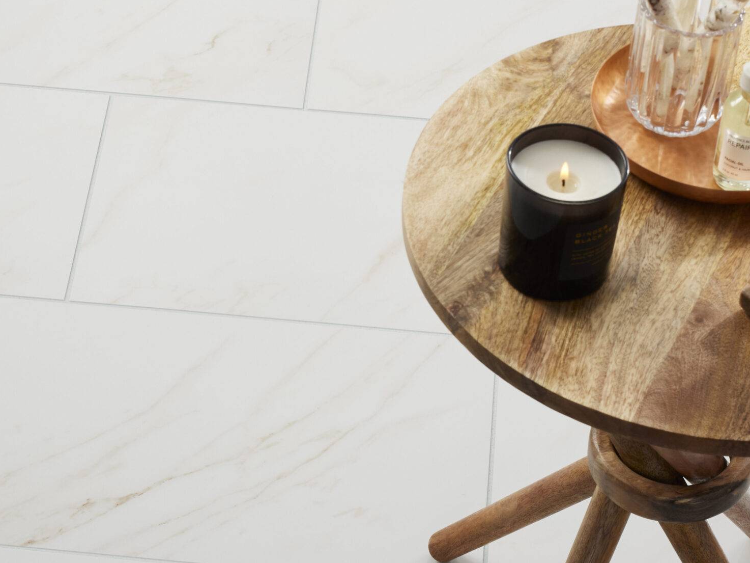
Of the marble tile slab at (143, 433) and the fluted glass tumbler, which one is farther from the camera? Answer: The marble tile slab.
Edge to edge, how wide is the dark glass candle jar in centimeters? Answer: Probably around 7 centimetres.
What's the camera depth reading for the round wooden tray at (690, 152) in centimeters? Answer: Roughly 126 centimetres.
how long the carved wooden joint is in centimeters? Answer: I'd guess 11 centimetres.
Compute the depth of the dropper bottle in camera coordinates. (in centimeters) Answer: Roughly 120 centimetres from the viewpoint.
